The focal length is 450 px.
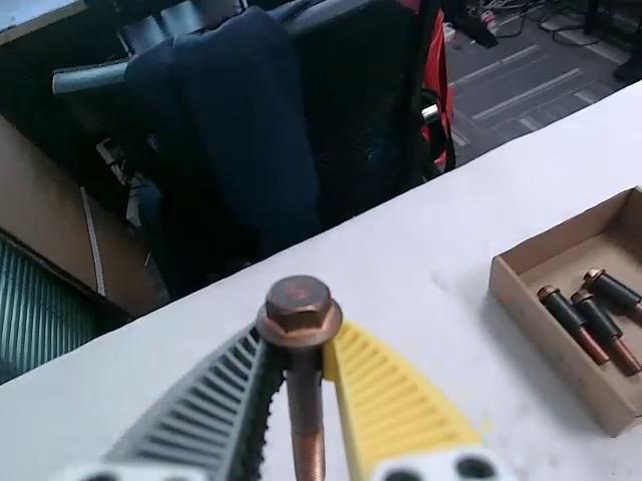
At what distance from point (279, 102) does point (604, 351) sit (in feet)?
1.194

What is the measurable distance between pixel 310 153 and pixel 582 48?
77.55 inches

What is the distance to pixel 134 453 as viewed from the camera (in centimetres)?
7.7

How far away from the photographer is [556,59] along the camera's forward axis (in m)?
1.948

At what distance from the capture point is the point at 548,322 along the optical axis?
34.6cm

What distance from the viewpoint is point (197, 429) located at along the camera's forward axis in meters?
0.082

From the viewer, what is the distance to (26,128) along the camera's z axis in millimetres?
1549

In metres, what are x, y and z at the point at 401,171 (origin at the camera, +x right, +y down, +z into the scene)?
(0.156, -0.138, 0.881)

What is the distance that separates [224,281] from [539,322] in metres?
0.315

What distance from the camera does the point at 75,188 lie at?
5.446 feet

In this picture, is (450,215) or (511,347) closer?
(511,347)

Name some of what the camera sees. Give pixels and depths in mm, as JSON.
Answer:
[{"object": "copper-coloured hex bolt", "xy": [303, 411], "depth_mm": 126}, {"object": "white table", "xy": [421, 272], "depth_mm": 455}]

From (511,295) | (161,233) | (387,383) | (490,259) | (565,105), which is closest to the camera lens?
(387,383)

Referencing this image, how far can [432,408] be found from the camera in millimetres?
88

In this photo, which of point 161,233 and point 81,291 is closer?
point 161,233

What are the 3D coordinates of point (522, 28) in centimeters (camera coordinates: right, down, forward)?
(94.3, -100.7, 213.6)

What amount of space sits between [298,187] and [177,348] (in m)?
0.217

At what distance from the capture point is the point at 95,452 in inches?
15.96
